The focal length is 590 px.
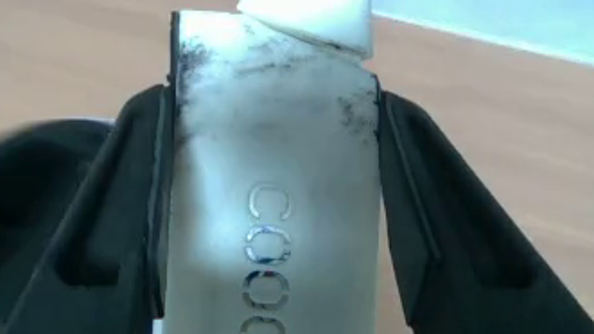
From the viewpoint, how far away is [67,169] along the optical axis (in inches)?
12.45

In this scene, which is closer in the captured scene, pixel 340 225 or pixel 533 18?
pixel 340 225

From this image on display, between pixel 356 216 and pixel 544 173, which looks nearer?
pixel 356 216

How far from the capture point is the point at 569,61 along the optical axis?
2.222ft

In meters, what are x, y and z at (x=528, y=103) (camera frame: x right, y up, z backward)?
(0.238, 0.068, -0.635)

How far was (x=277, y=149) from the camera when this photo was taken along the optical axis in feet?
0.38

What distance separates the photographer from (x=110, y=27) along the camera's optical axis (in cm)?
70.2

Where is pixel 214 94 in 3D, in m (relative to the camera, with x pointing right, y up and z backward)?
(-0.017, 0.015, -0.116)

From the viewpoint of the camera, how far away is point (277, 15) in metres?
0.12

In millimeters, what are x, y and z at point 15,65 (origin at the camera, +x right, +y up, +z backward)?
(-338, 121, -656)

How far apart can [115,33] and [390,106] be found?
0.65m

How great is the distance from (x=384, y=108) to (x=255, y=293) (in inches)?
1.76

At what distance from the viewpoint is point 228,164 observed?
11.5 centimetres

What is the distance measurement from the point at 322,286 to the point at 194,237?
0.03 m

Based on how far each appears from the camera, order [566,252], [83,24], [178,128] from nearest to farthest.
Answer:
1. [178,128]
2. [566,252]
3. [83,24]

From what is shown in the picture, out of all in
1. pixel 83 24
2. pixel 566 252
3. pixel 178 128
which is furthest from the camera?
pixel 83 24

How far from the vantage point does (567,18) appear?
65.7 cm

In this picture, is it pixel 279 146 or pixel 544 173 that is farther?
pixel 544 173

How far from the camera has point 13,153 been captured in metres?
0.32

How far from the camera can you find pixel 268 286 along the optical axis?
11.7 centimetres

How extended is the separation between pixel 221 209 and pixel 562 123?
0.58m

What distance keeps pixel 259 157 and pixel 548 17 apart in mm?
634

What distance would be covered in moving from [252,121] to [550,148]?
0.54 metres
